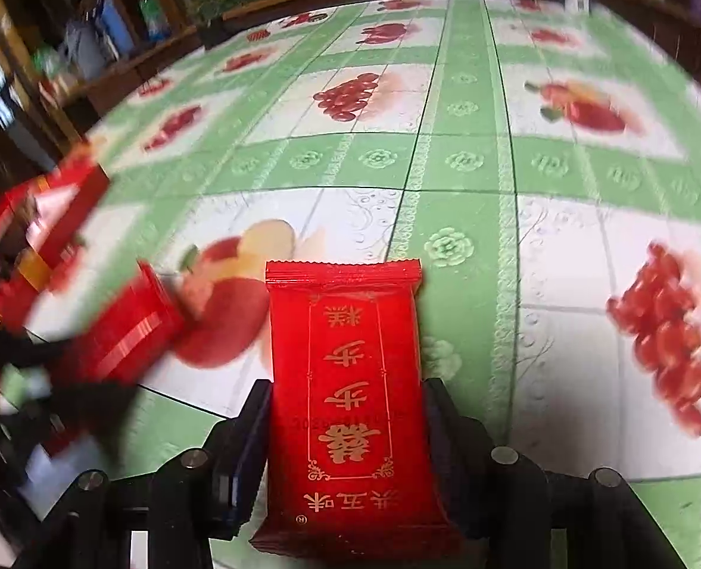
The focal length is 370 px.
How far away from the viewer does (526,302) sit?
0.140m

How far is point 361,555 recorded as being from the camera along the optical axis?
8.8cm

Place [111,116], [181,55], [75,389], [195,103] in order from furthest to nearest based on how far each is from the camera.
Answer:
[181,55]
[111,116]
[195,103]
[75,389]

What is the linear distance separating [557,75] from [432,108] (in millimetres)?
138

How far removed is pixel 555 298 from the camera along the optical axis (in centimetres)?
13.7

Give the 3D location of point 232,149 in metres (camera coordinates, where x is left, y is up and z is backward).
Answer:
(0.095, 0.110, -0.273)

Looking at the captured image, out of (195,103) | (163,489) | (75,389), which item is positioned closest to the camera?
(163,489)

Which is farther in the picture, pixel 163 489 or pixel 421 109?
pixel 421 109

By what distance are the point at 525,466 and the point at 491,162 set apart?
174 millimetres

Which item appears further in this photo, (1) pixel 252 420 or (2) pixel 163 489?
(1) pixel 252 420

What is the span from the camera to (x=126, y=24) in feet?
3.709

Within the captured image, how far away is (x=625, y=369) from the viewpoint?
11.2 centimetres

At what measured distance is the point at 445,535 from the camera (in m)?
0.085

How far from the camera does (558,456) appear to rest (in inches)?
4.03

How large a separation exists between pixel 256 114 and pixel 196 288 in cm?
19.7

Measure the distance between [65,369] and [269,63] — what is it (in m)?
0.417

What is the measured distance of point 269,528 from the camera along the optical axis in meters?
0.089

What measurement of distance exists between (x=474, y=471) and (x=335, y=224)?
145 mm

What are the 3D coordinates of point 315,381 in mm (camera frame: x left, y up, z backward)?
(11, -31, -115)

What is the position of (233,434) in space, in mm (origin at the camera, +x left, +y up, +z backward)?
(31, -39, -87)

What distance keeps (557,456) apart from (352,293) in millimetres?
99

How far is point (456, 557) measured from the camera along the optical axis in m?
0.091

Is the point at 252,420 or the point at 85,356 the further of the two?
the point at 85,356
